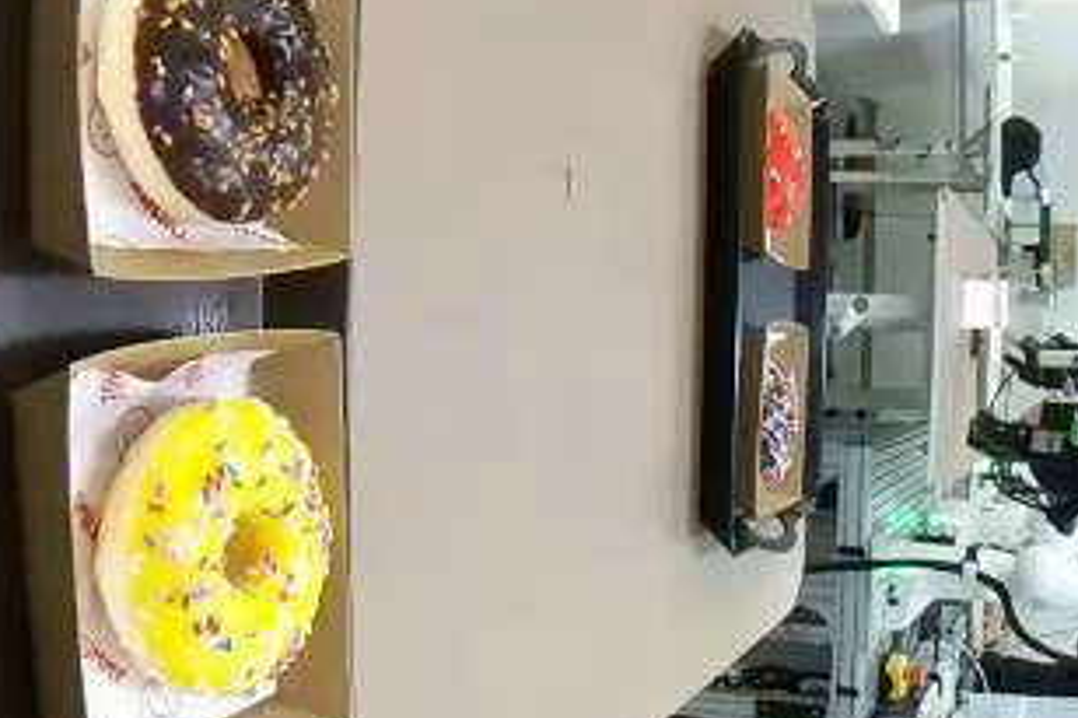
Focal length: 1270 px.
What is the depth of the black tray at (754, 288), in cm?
97.8
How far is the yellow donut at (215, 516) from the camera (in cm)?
38.5
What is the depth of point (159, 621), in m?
0.345
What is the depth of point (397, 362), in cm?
52.3
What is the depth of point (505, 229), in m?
0.603
